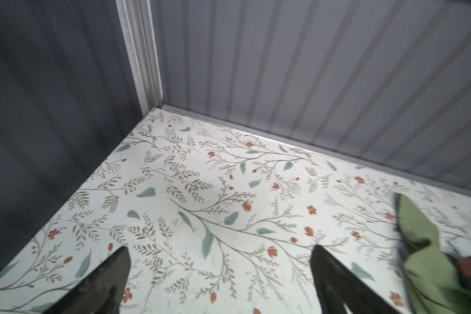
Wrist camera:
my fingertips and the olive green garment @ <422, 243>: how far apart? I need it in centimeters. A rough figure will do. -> 37 centimeters
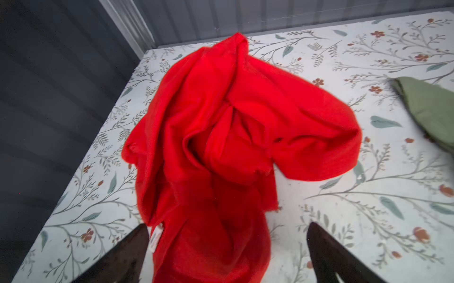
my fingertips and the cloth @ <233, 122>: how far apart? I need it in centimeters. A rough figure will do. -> 11 centimeters
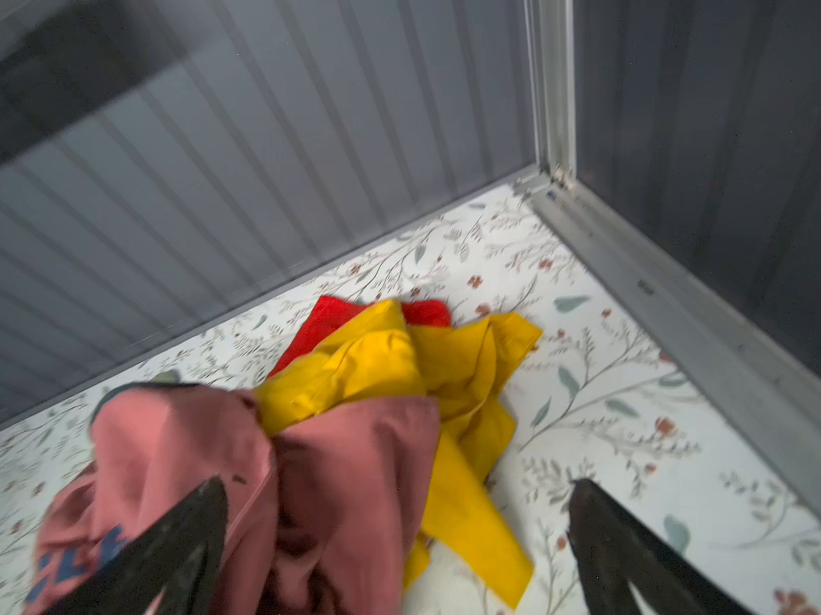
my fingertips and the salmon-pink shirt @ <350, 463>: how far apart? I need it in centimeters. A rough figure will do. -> 12 centimeters
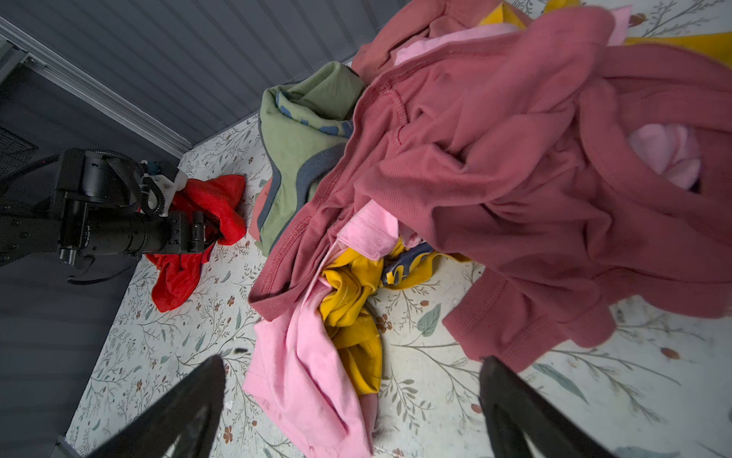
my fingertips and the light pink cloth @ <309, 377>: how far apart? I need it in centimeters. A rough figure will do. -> 17 centimeters
